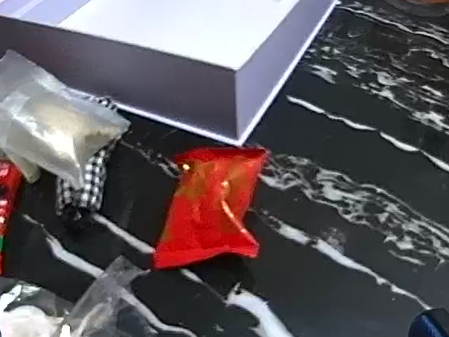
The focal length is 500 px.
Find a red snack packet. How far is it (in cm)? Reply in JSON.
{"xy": [214, 205], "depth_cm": 24.2}
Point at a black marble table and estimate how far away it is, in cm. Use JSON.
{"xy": [373, 180], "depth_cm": 28.3}
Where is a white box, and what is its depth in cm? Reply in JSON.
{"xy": [168, 17], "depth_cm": 41.8}
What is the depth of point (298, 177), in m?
0.29
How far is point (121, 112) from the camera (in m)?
0.34
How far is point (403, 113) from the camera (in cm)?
32.3
